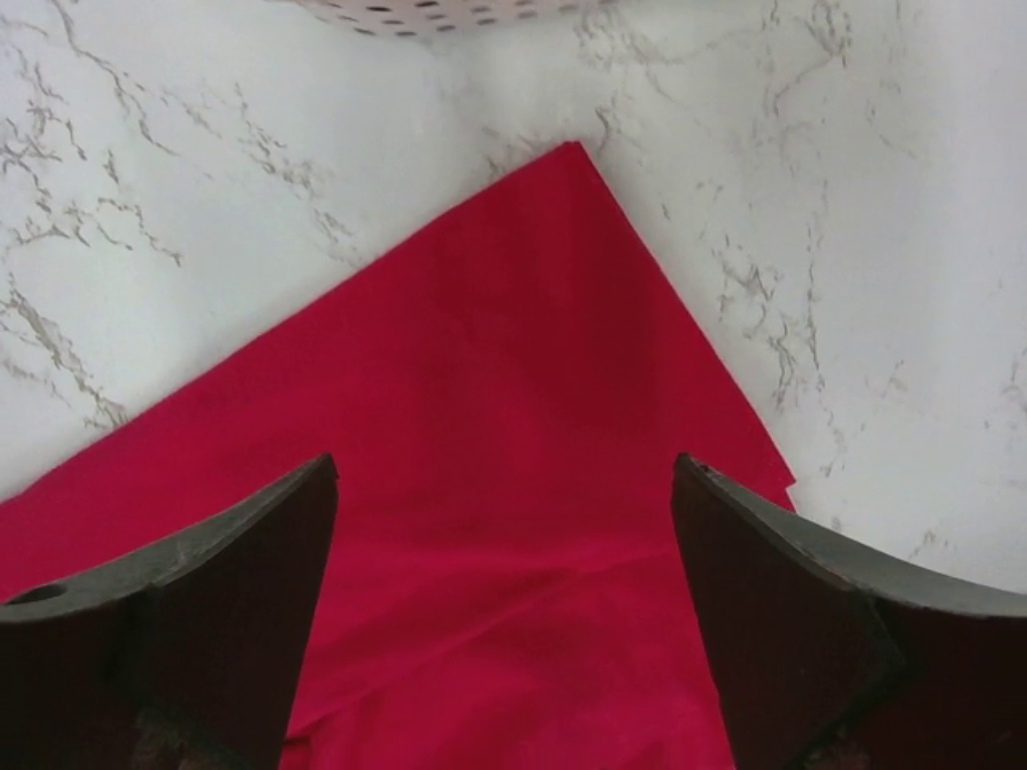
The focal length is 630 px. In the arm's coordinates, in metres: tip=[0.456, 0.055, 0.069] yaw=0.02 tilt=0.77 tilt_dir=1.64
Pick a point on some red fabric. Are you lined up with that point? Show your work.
Red fabric: pixel (504, 385)
Where the gripper would land if lowered vertically: (512, 436)
Offset right in the image: about -0.003 m
Offset up in the image: about 0.017 m
Image right, in the arm's axes = (cos(yaw), sin(yaw)) = (cos(0.02), sin(0.02)) = (1.000, 0.020)
Image up, in the arm's axes = (-sin(yaw), cos(yaw)) = (-0.020, 1.000)
Move = offset right * image right + offset up * image up = -0.003 * (1.000, 0.020) + 0.017 * (-0.020, 1.000) = (-0.003, 0.017) m
Goal = tip + move = (0.456, 0.055) + (-0.003, 0.017) = (0.453, 0.072) m
Distance to move = sqrt((-0.003)^2 + 0.017^2) = 0.017 m
Lined up (within 0.02 m)? 0.017 < 0.02, so yes
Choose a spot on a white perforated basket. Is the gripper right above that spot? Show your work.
White perforated basket: pixel (387, 23)
Where the gripper would land if lowered vertically: (512, 436)
Offset right in the image: about -0.030 m
Offset up in the image: about 0.114 m
Image right, in the arm's axes = (cos(yaw), sin(yaw)) = (cos(0.02), sin(0.02)) = (1.000, 0.020)
Image up, in the arm's axes = (-sin(yaw), cos(yaw)) = (-0.020, 1.000)
Move = offset right * image right + offset up * image up = -0.030 * (1.000, 0.020) + 0.114 * (-0.020, 1.000) = (-0.032, 0.113) m
Goal = tip + move = (0.456, 0.055) + (-0.032, 0.113) = (0.424, 0.168) m
Distance to move = sqrt((-0.032)^2 + 0.113^2) = 0.117 m
Lined up (within 0.02 m)? 0.117 >= 0.02, so no
